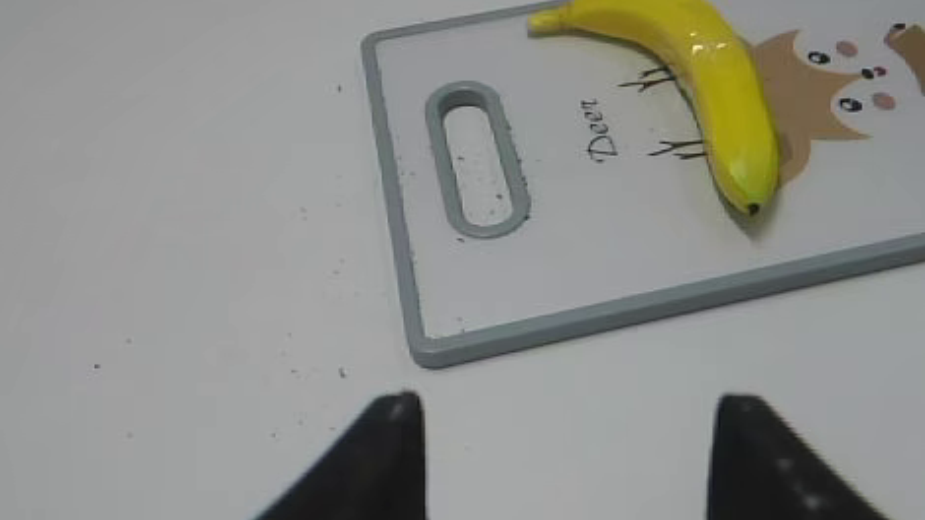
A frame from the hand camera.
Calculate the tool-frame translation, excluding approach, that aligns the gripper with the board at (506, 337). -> Left: 2.0 cm, down: 12.0 cm
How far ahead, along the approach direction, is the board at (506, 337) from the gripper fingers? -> Approximately 25.5 cm
